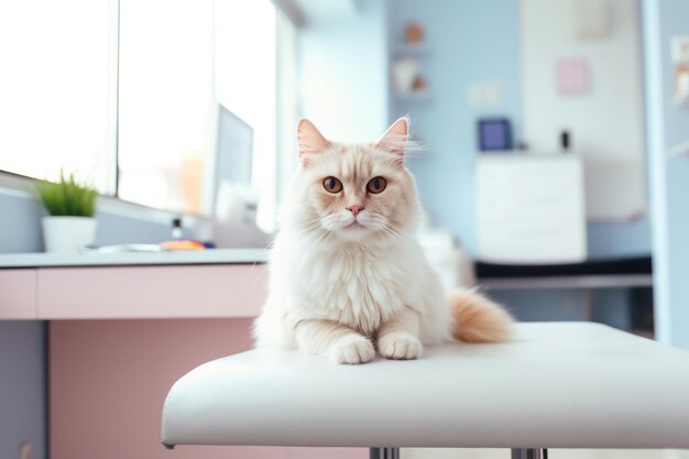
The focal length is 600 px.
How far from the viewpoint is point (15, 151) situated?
5.64 feet

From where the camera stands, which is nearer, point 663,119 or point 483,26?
point 663,119

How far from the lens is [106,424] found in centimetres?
159

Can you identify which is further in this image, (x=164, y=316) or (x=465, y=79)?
(x=465, y=79)

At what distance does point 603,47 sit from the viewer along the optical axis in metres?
5.51

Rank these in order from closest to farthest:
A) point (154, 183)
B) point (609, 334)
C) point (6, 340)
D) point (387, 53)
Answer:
point (609, 334) < point (6, 340) < point (154, 183) < point (387, 53)

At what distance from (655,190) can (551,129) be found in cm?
266

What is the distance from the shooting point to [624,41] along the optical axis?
5.48m

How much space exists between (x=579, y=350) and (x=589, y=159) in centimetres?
499

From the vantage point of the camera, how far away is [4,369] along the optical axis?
150 centimetres

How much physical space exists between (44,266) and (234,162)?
872mm

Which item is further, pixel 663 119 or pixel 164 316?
pixel 663 119

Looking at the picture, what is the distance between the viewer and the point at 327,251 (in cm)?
103

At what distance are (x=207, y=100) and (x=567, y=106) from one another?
3.62 metres

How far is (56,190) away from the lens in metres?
1.70

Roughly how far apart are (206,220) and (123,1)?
1.07m

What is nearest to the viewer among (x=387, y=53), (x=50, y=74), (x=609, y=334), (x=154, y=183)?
(x=609, y=334)

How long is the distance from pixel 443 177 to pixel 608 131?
5.00ft

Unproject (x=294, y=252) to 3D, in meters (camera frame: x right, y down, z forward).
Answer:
(-0.09, 0.04, 1.04)

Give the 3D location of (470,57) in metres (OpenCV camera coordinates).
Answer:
(1.18, -1.61, 5.66)

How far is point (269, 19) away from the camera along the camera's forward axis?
4.49m

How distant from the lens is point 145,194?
259cm

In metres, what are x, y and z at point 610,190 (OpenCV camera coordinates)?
(2.40, -0.35, 5.45)
